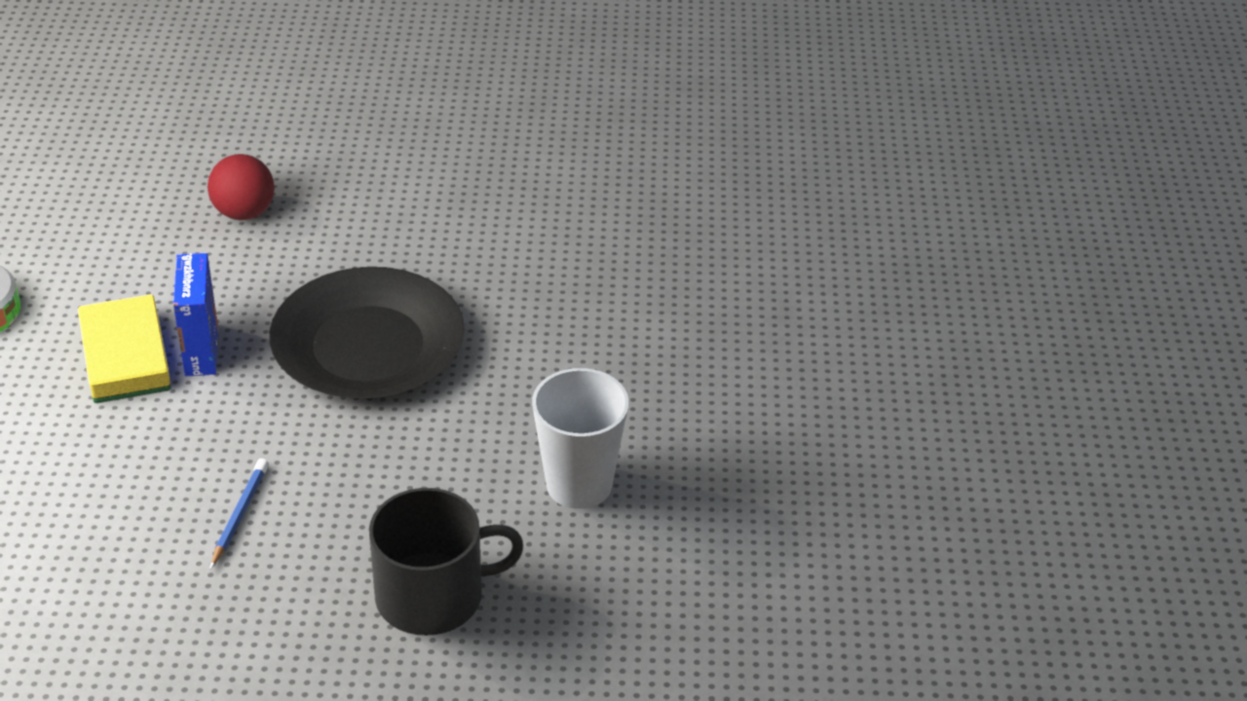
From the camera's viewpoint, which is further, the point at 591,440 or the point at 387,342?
the point at 387,342

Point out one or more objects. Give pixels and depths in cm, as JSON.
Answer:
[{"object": "plate", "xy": [366, 332], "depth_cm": 201.6}, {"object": "mug", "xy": [432, 541], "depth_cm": 180.6}]

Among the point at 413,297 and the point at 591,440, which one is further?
the point at 413,297

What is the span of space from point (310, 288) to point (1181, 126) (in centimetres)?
96.1

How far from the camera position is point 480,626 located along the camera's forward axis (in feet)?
5.787

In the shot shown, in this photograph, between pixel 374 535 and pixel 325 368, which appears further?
pixel 325 368

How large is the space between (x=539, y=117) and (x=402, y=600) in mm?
718

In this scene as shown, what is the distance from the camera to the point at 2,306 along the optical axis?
78.35 inches

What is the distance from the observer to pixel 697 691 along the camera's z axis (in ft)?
5.643

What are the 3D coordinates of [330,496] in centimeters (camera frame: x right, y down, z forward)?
(-25.9, 12.9, 186.7)

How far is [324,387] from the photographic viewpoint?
1.940 m

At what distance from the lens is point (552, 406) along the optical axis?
1.851 m

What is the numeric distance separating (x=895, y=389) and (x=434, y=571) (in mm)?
515

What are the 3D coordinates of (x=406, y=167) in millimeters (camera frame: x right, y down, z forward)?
(-227, -191, 2207)

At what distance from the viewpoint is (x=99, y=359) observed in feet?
6.386

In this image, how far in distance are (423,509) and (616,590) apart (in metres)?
0.178

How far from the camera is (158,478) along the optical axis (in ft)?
6.159

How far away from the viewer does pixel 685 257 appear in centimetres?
211.3
